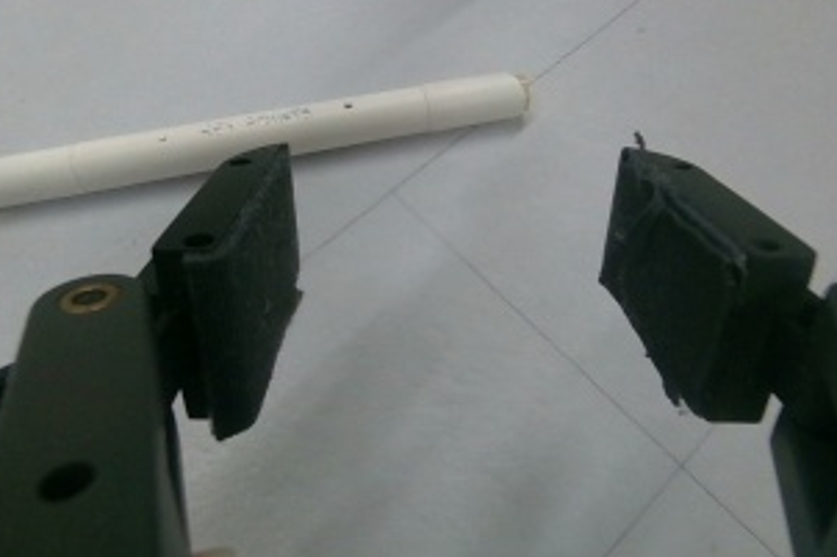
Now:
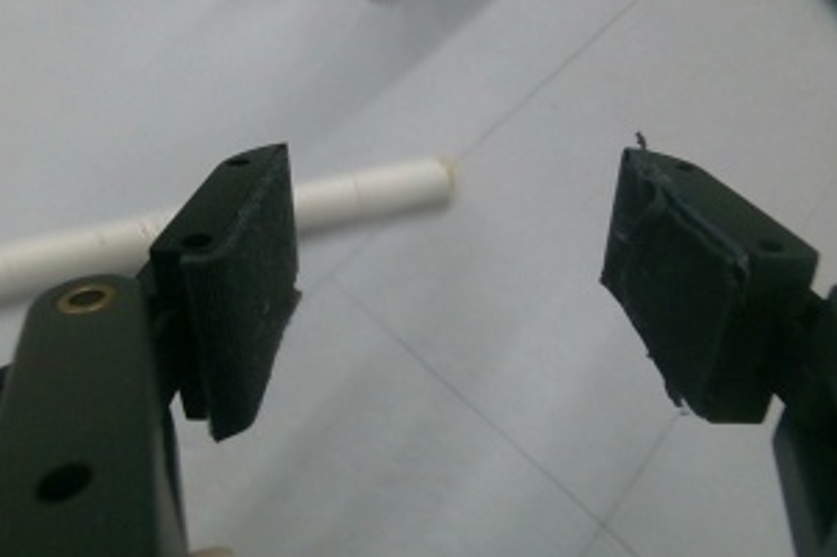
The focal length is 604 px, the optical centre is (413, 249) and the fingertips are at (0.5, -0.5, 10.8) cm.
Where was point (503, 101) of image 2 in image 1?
[586, 22]
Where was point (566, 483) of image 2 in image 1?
[641, 418]
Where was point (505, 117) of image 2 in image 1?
[588, 39]
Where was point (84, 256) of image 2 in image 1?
[148, 158]
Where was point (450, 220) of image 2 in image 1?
[524, 139]
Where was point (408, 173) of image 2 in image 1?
[483, 90]
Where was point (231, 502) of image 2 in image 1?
[279, 408]
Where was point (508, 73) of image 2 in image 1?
out of view
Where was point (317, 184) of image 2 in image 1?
[386, 97]
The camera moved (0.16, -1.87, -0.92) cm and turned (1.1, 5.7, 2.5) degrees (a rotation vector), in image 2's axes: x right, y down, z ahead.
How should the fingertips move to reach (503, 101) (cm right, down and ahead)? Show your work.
Match in image 1: (586, 22)
Lens distortion: small
Without the rotation = (586, 22) rotated by (-1.1, -5.7, -2.5) degrees = (512, 34)
Disparity in y = 34 − 101 = -67 px
Pixels from centre = 34 − 249 = -215 px
Depth = (focal length × move down − pixels from centre × move ahead) / disparity = (604 × (-1.87) − (-215) × (-0.92)) / (-67) = (-1129.48 − 197.8) / (-67) = -1327.28 / (-67) = 19.8 cm
Right of the camera = (x − centre x) × depth / focal length = (503 − 413) × 19.8 / 604 = 3.0 cm
Down from the camera = (y − centre y) × depth / focal length = (101 − 249) × 19.8 / 604 = -4.9 cm
Offset = (right, down, depth) − fingertips = (3.0, -4.9, 19.8) − (0.5, -0.5, 10.8) = (2.5, -4.4, 9.0) cm
If I closed now, would that point be between the fingertips? no
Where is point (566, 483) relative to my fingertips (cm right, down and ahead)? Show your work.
Match in image 1: (641, 418)
Lens distortion: small
Without the rotation = (641, 418) rotated by (-1.1, -5.7, -2.5) degrees = (583, 416)
Disparity in y = 416 − 483 = -67 px
Pixels from centre = 416 − 249 = 167 px
Depth = (focal length × move down − pixels from centre × move ahead) / disparity = (604 × (-1.87) − 167 × (-0.92)) / (-67) = (-1129.48 − (-153.64)) / (-67) = -975.84 / (-67) = 14.6 cm
Right of the camera = (x − centre x) × depth / focal length = (566 − 413) × 14.6 / 604 = 3.7 cm
Down from the camera = (y − centre y) × depth / focal length = (483 − 249) × 14.6 / 604 = 5.7 cm
Offset = (right, down, depth) − fingertips = (3.7, 5.7, 14.6) − (0.5, -0.5, 10.8) = (3.2, 6.2, 3.8) cm
If I closed now, would that point be between the fingertips? no
